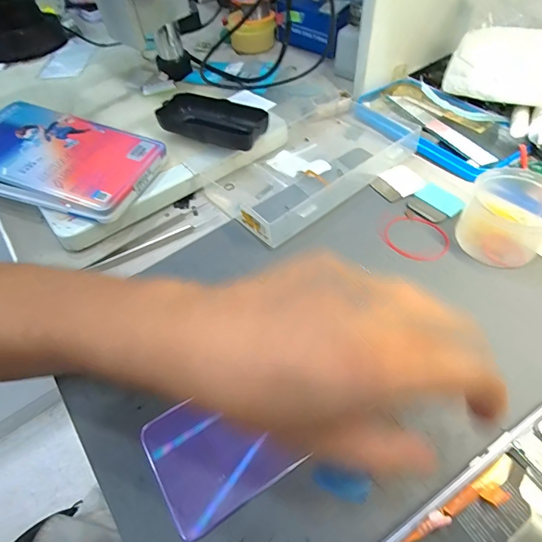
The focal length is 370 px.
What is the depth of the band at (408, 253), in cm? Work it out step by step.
Endpoints: (385, 225), (446, 253)
Physical size: about 5.7 cm
Size in the image = sqrt((446 - 385)^2 + (253 - 225)^2) = 67 px
Depth = focal length * physical size / size in the image = 370 * 5.7 / 67 = 31.5 cm
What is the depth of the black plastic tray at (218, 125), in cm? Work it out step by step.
Endpoints: (158, 108), (263, 133)
Physical size: about 11.1 cm
Size in the image = sqrt((263 - 158)^2 + (133 - 108)^2) = 108 px
Depth = focal length * physical size / size in the image = 370 * 11.1 / 108 = 38.0 cm
